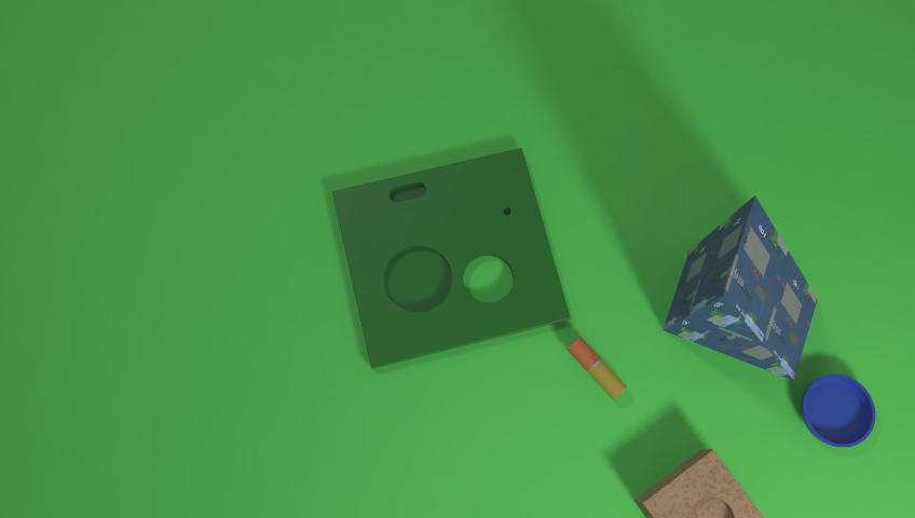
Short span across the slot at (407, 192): 1.2 centimeters
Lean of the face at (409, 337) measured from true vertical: 90 degrees
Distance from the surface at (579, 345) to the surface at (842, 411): 19.9 centimeters
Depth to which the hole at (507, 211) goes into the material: 0.6 centimeters
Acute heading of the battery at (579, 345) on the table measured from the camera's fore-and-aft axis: 44 degrees
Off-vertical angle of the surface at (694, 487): 90 degrees
